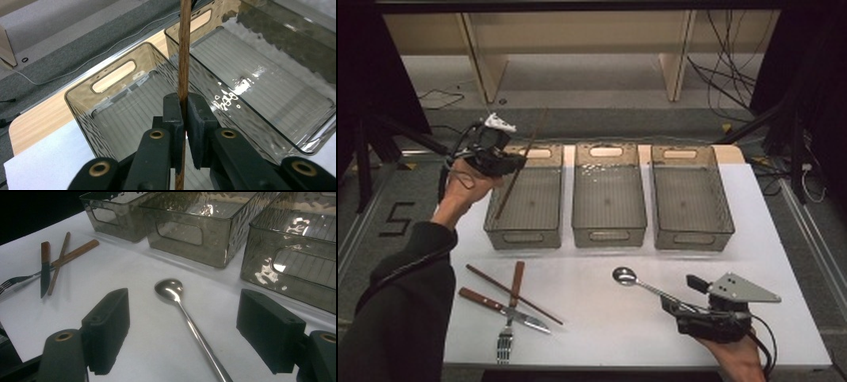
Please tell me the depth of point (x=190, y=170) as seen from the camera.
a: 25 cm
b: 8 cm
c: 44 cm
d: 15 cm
a

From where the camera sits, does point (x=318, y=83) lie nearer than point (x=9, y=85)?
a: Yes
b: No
a

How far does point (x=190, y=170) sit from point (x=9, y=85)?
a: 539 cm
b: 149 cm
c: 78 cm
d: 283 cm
b

